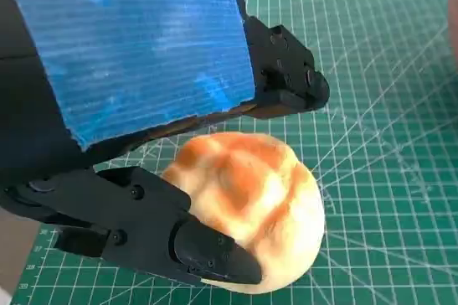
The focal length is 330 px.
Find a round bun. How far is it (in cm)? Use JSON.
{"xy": [251, 208], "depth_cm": 12.5}
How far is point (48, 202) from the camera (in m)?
0.065
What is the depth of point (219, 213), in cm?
12.5
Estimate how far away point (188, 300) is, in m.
0.151
